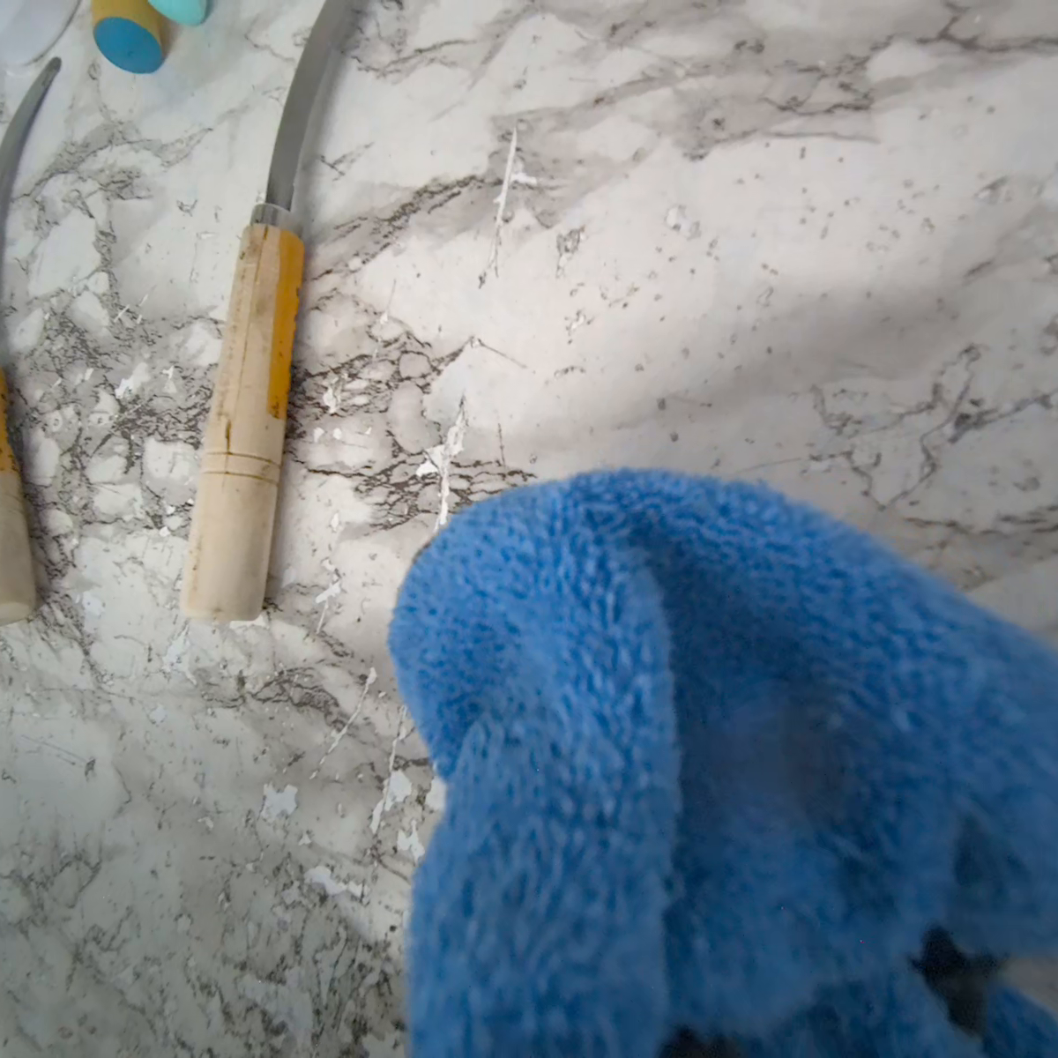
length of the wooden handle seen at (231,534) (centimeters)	12.6
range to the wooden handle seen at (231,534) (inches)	7.4
